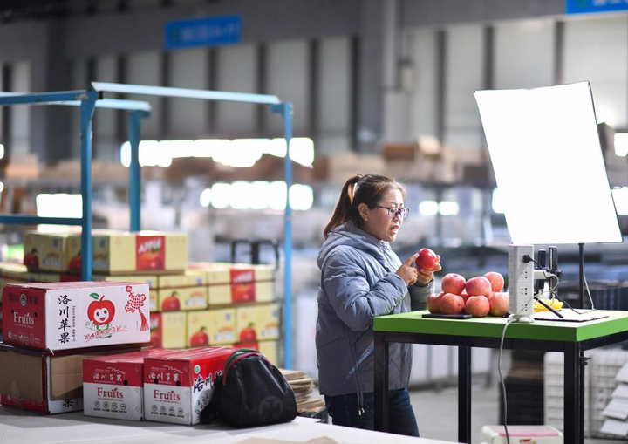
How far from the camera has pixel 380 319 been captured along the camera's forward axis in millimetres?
3270

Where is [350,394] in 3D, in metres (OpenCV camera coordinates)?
(0.14, 0.68, 3.44)

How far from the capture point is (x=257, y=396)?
126 inches

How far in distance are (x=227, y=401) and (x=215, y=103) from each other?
16962 mm

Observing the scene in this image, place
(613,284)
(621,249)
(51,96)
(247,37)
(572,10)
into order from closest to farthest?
1. (51,96)
2. (613,284)
3. (621,249)
4. (572,10)
5. (247,37)

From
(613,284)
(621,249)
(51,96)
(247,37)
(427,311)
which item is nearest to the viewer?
(427,311)

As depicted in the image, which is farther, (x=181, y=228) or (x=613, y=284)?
(x=181, y=228)

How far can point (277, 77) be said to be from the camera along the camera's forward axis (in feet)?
62.4

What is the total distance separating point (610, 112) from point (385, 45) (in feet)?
13.8

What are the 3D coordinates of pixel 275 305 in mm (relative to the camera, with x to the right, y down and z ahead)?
(-291, 627, 6531)

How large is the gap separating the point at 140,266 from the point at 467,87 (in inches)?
486

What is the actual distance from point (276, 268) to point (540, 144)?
3314 millimetres

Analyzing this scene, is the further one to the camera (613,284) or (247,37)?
(247,37)

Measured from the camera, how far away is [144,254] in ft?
18.4

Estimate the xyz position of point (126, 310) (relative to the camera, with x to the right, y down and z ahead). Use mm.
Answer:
(-793, 373, 3697)

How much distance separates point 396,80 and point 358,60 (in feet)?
5.31

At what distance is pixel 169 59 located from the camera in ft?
67.2

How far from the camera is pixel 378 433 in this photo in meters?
3.07

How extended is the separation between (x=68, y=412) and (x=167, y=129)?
17.3 metres

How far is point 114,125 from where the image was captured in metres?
21.5

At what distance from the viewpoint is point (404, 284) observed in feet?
11.3

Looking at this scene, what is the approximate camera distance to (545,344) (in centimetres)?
295

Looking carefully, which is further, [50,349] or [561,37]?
[561,37]
